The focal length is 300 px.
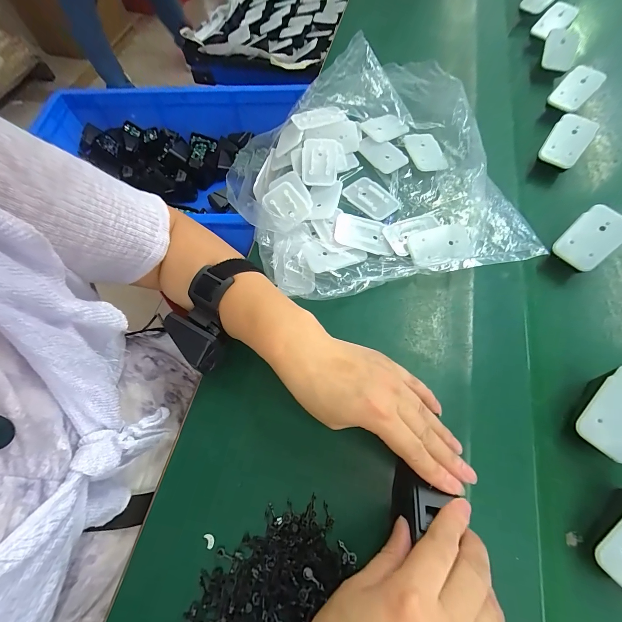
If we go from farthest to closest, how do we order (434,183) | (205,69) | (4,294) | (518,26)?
(205,69)
(518,26)
(434,183)
(4,294)

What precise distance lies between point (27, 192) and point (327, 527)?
0.995 ft

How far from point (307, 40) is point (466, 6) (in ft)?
1.44

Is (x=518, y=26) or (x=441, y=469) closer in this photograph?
(x=441, y=469)

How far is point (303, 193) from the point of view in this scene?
1.194 ft

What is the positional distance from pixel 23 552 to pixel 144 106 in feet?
2.76

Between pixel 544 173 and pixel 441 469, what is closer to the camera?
pixel 441 469

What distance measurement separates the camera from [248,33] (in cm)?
78.6

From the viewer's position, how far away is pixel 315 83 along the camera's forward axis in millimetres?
397

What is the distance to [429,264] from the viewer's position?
0.31 metres

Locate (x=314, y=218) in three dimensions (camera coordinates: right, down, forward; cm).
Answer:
(0.4, -10.7, 34.7)

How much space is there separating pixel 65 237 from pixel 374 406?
23.8cm

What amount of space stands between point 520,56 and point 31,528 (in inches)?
30.96

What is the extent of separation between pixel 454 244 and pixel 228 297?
241 mm

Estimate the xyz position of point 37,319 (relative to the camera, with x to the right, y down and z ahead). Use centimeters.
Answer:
(-15.6, 0.5, 17.1)

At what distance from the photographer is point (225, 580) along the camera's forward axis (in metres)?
0.22

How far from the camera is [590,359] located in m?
0.28

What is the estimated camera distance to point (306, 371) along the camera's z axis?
215 mm

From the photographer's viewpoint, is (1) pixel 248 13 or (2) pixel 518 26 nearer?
(2) pixel 518 26

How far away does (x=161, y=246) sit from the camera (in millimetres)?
269

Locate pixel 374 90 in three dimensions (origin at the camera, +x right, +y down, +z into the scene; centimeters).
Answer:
(8.0, -27.9, 38.1)

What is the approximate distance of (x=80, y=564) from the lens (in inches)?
9.26

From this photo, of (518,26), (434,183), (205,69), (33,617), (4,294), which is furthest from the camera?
(205,69)
